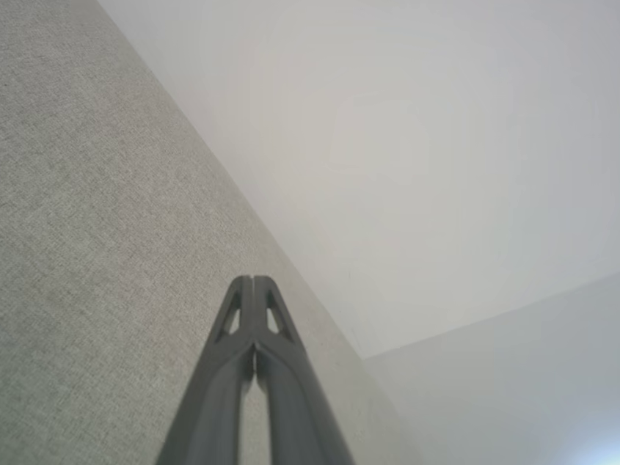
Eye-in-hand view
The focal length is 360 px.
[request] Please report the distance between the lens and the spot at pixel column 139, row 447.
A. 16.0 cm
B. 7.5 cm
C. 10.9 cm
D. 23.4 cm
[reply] A
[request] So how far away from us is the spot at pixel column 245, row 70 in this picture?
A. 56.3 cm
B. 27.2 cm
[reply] A
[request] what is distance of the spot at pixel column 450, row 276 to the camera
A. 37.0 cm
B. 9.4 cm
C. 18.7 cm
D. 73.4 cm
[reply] D
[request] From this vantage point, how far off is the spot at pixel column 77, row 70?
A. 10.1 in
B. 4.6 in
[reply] A
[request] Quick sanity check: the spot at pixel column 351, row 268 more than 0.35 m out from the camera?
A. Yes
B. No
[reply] A
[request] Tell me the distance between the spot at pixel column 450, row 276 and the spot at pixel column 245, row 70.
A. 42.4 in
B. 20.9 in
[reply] B
